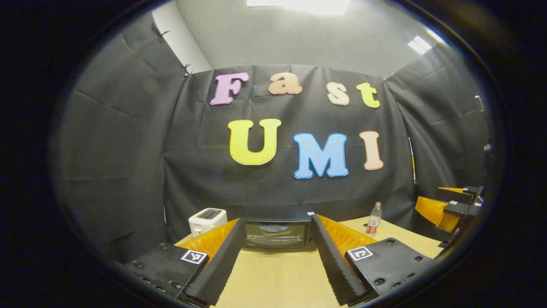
Tell me the distance from the viewpoint to pixel <253, 206>. Answer in inches.
=> 30.1 in
Check whether the distance from the camera to the black electric oven seen at <276, 234> is below 30 in.
=> yes
Give me the range from the camera to the plastic bottle seen at <373, 219>. Answer in inches.
=> 21.7 in
Give me the range from the camera to the white toaster seen at <207, 220>. Answer in inches.
=> 22.0 in
